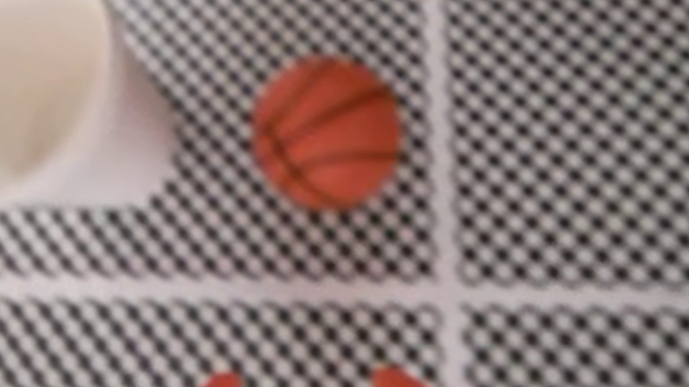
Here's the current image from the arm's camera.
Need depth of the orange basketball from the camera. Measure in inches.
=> 7.7
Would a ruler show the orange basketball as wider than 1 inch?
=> Yes.
